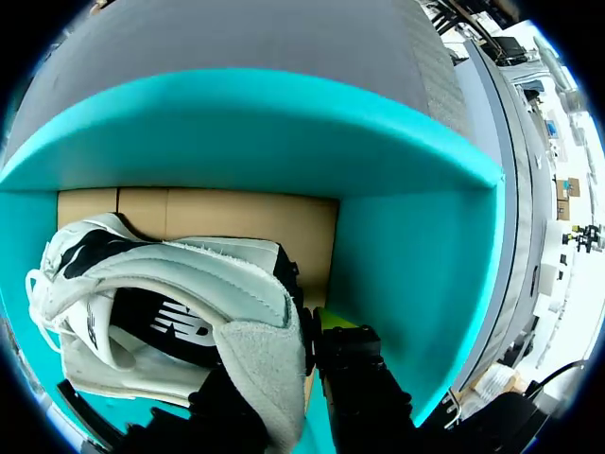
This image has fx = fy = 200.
Operator: Find the depth of the surface at (x=162, y=322). (in centimeters) Reply in plain English.
Robot: The depth at the surface at (x=162, y=322) is 8.9 cm.
Operator: How far away does the surface at (x=238, y=228) sit from the point where this was shot, in centimeters? Reply in plain English.
Robot: The surface at (x=238, y=228) sits 15.1 cm from the camera.
Operator: Which one is more distant from the lens: the surface at (x=133, y=194) or the surface at (x=223, y=305)? Reply in plain English.
Robot: Of the two, the surface at (x=133, y=194) and the surface at (x=223, y=305), the farther is the surface at (x=133, y=194).
Operator: What's the distance to the surface at (x=446, y=124) from the camera position, in centimeters? Reply in plain English.
Robot: From the viewpoint of this photo, the surface at (x=446, y=124) is 19.9 cm away.
Operator: How far into the scene is the surface at (x=246, y=234), counting from the camera, in centimeters? Reply in plain English.
Robot: As far as I can tell, the surface at (x=246, y=234) is 15.3 cm from the camera.
Operator: what is distance of the surface at (x=349, y=238) to the camera
(in centimeters) Reply in plain English.
Robot: The surface at (x=349, y=238) has a depth from the camera of 14.5 cm.
